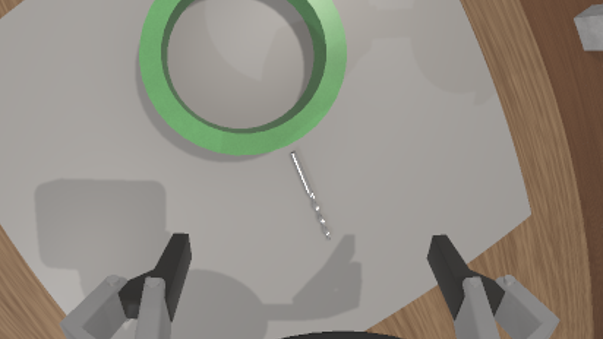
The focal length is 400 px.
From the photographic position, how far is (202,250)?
0.690 feet

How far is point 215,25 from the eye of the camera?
0.188 metres

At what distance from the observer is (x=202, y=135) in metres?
0.175

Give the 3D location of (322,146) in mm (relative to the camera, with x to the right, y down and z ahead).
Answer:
(11, -12, 213)

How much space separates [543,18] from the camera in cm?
114.7

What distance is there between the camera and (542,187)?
0.853 ft

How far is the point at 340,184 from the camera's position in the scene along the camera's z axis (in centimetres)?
22.0

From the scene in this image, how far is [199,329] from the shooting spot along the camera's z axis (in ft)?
0.721

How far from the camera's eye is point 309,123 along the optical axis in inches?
7.26

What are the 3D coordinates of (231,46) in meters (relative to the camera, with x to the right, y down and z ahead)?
(-0.035, -0.063, 0.192)

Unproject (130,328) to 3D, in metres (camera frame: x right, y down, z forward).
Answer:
(-0.102, 0.096, 0.210)

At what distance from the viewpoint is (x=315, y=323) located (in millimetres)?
236
